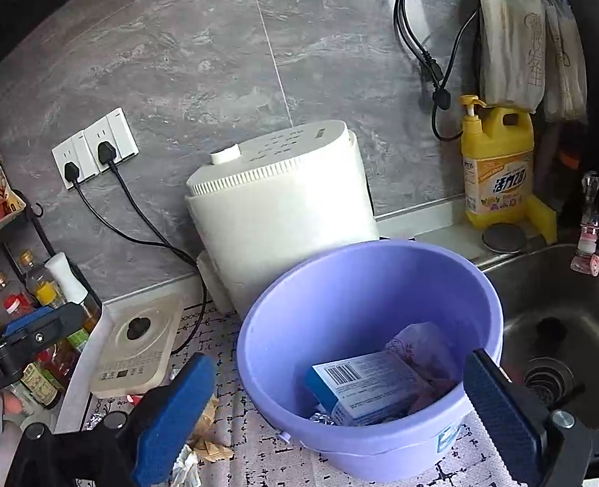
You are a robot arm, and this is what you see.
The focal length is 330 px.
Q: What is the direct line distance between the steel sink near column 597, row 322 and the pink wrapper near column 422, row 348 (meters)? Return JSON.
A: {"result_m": 0.431}
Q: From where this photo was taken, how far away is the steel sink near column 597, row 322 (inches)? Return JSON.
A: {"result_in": 15.4}
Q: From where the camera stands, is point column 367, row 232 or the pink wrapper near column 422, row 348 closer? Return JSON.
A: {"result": "pink wrapper near column 422, row 348"}
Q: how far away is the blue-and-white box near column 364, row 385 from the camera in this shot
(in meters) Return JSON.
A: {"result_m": 0.260}
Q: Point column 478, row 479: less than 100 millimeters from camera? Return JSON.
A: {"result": false}
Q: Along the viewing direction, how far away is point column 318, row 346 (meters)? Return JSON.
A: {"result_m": 0.325}
